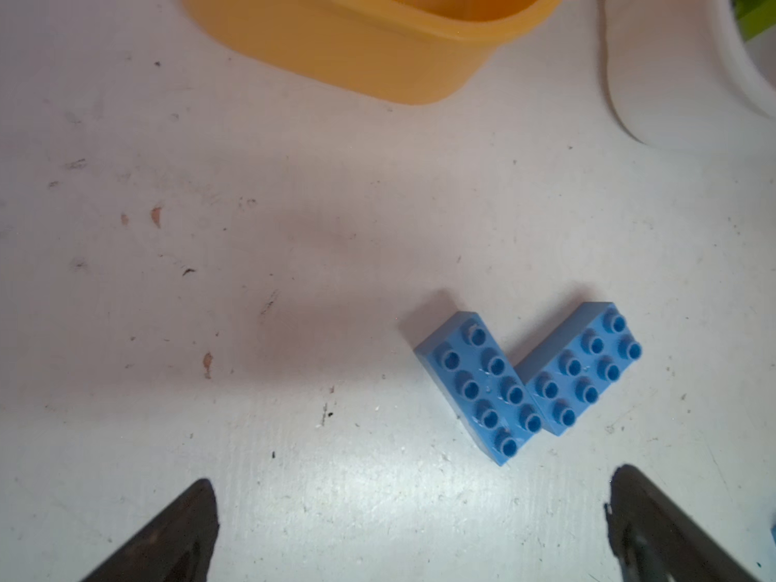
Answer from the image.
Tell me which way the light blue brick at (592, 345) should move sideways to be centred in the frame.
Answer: Left.
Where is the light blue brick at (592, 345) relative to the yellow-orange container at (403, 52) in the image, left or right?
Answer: Right.
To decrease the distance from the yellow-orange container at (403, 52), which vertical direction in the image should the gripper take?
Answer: Up.
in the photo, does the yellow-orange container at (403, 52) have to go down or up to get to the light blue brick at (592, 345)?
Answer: Down.
